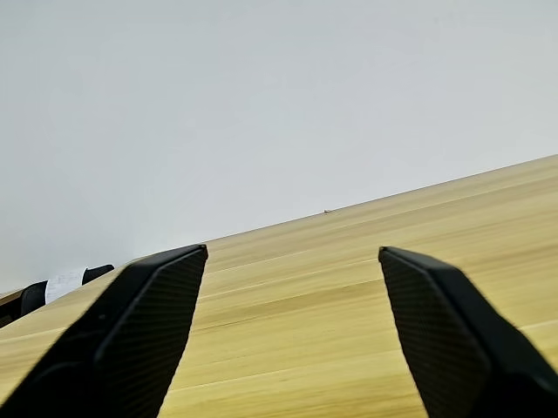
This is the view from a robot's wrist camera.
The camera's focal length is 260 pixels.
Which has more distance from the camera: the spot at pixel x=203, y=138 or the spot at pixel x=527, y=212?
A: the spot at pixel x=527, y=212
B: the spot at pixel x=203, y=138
B
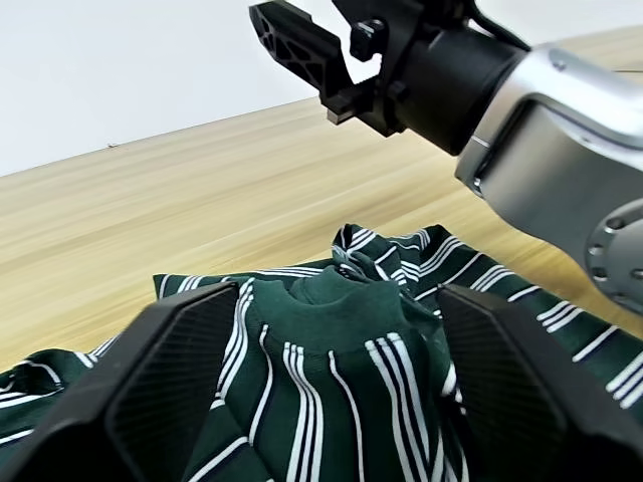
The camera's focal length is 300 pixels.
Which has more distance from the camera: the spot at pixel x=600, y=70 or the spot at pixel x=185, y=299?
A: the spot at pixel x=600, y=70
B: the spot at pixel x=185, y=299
A
